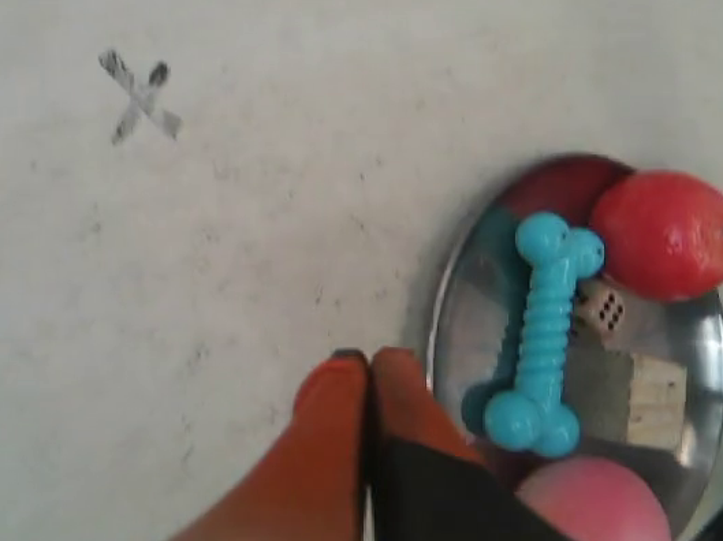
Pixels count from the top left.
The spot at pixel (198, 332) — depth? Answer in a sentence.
That's 283 millimetres.

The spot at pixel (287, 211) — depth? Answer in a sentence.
That's 307 millimetres.

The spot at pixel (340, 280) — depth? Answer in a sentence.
That's 321 millimetres.

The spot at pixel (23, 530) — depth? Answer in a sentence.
That's 250 millimetres.

